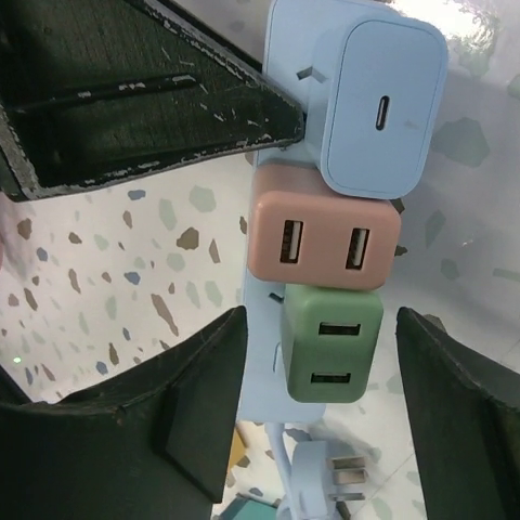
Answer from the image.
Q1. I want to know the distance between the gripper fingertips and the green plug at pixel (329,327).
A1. 26mm

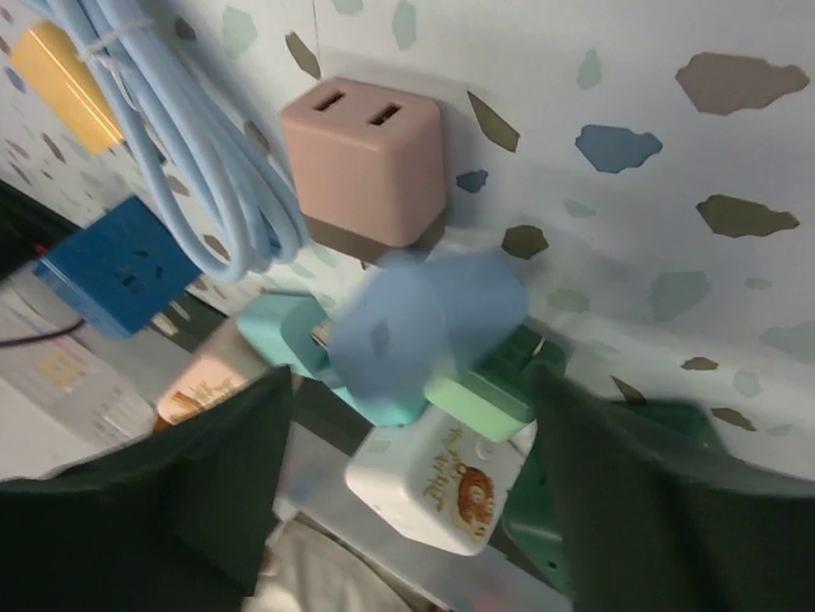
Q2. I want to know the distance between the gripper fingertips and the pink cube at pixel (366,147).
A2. 66mm

